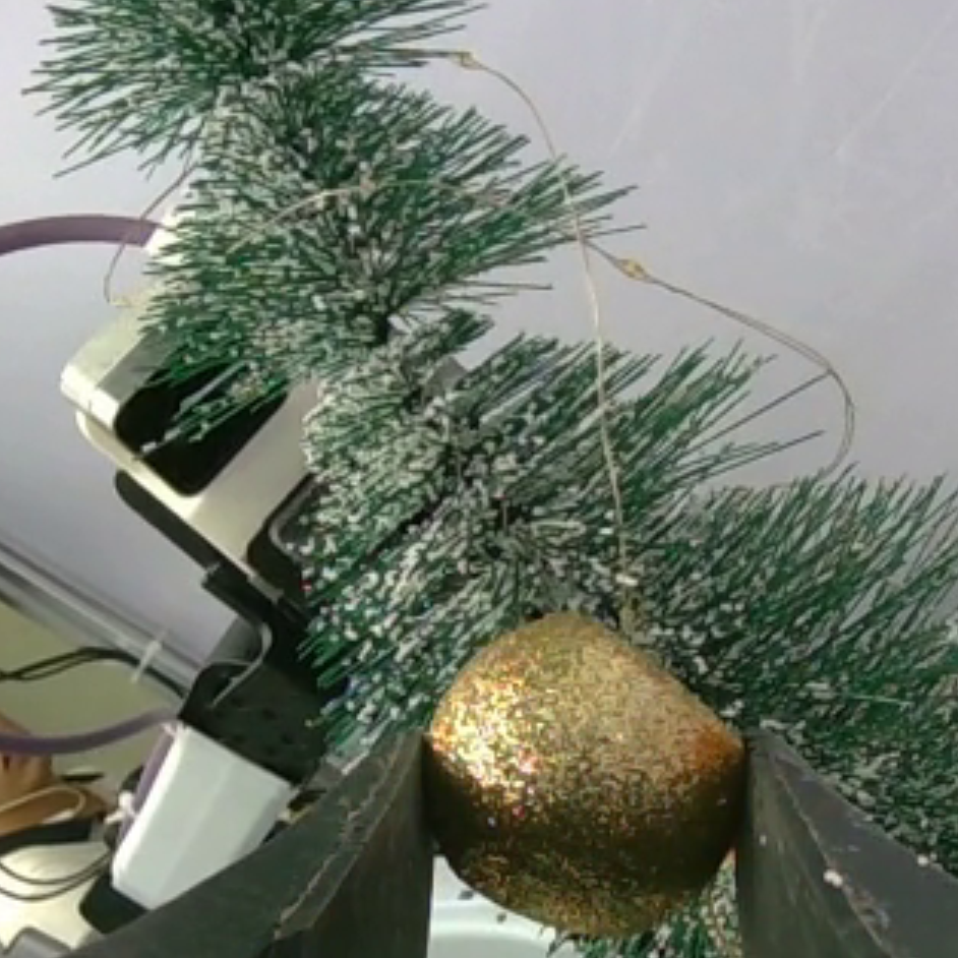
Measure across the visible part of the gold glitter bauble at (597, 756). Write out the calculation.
Actual span ≈ 3.2 cm
Edges: (499, 905), (658, 667)
Apparent span = √((658 − 499)² + (905 − 667)²) = 286 px
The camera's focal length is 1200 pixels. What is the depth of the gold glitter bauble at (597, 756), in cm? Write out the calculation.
Depth = focal length × actual span / apparent span = 1200 × 3.2 / 286 = 13.4 cm
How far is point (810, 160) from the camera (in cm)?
66.3
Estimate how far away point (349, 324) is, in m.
0.190
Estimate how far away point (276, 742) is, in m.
0.441
